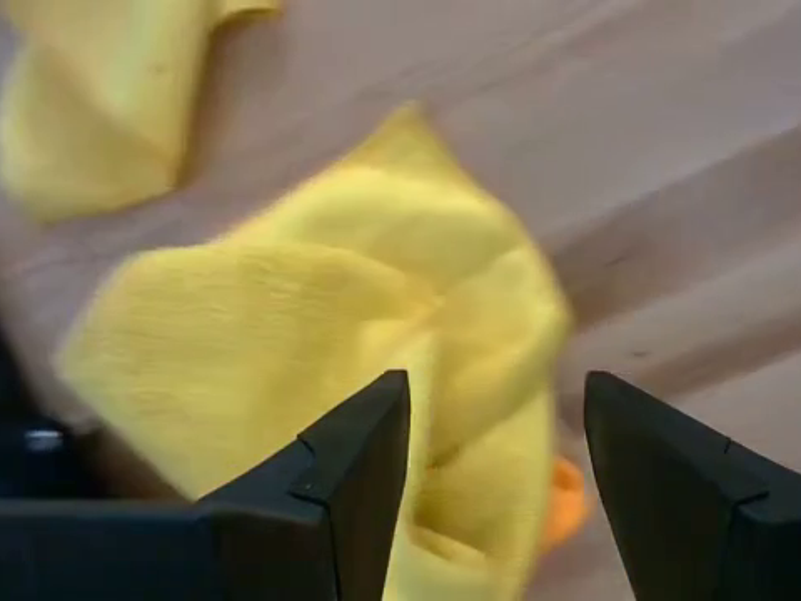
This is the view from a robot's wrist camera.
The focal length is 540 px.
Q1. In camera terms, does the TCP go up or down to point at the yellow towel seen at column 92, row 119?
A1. up

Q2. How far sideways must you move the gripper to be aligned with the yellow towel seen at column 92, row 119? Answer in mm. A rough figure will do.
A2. left 157

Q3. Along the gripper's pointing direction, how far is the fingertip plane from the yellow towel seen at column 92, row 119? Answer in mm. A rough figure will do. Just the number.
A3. 132

